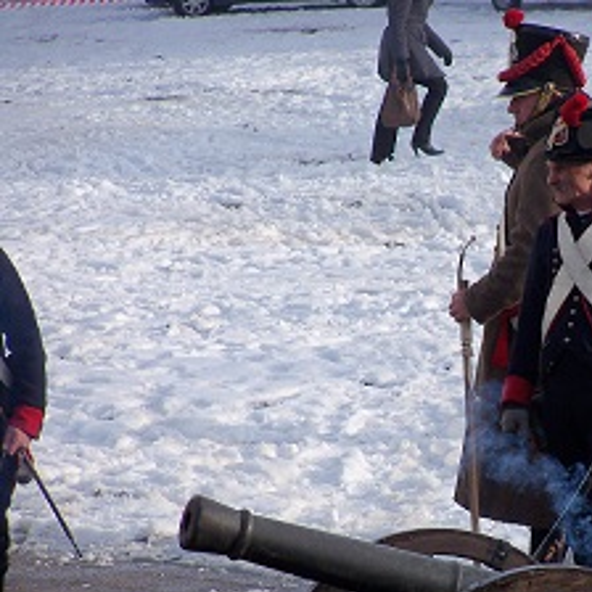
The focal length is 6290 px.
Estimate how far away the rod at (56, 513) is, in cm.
1850.0
